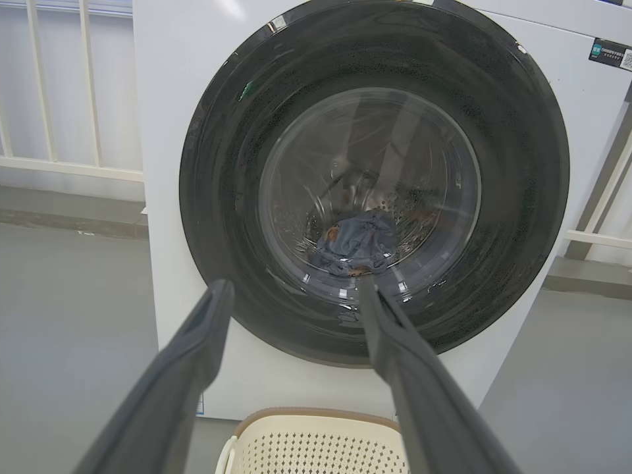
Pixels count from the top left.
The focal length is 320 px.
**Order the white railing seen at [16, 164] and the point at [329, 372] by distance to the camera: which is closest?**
point at [329, 372]

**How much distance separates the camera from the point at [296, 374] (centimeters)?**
53.1

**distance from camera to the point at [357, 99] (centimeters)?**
36.9

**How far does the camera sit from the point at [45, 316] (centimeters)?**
75.9

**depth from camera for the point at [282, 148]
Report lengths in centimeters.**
39.5

